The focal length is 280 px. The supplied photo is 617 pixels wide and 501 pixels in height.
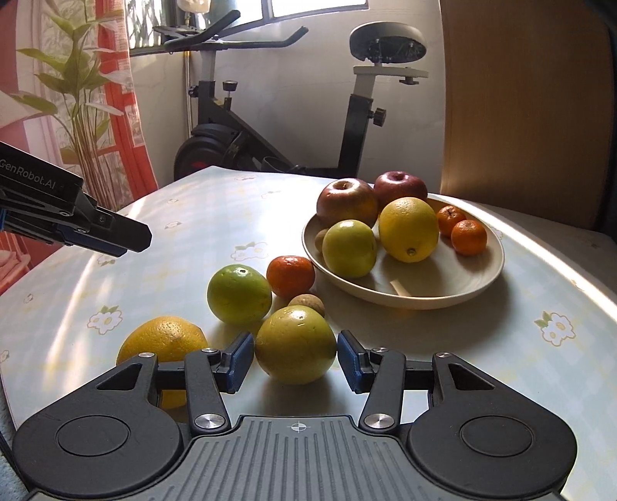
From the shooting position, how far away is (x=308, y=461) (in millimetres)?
47

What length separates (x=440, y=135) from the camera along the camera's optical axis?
86.5 centimetres

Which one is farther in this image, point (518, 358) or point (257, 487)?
point (518, 358)

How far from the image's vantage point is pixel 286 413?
15.2cm

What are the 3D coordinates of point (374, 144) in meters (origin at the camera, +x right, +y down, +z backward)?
(0.301, -0.488, -1.008)

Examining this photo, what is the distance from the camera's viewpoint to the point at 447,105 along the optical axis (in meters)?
0.351

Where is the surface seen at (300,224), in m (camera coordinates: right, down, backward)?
(0.004, -0.057, -0.346)

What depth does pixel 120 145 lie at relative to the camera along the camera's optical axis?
727 mm

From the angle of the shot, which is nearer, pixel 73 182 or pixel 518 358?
pixel 73 182

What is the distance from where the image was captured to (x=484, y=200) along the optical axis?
0.399 m

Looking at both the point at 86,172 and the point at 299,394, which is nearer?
the point at 299,394

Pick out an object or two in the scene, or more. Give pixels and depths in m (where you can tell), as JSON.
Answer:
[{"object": "orange", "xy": [162, 341], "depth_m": 0.137}, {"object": "beige bowl", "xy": [455, 285], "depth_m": 0.220}, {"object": "exercise bike", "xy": [239, 131], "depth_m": 0.938}, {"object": "small brown fruit", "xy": [307, 302]}, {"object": "tangerine", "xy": [290, 276], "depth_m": 0.220}, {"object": "yellow-green fruit", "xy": [294, 344], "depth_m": 0.122}]

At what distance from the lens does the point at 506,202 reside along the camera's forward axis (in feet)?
1.239

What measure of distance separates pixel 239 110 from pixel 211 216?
1.063 meters

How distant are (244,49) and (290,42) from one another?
0.295 m

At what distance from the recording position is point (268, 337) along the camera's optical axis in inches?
4.97

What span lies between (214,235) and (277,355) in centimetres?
25.6

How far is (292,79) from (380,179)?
0.997 meters
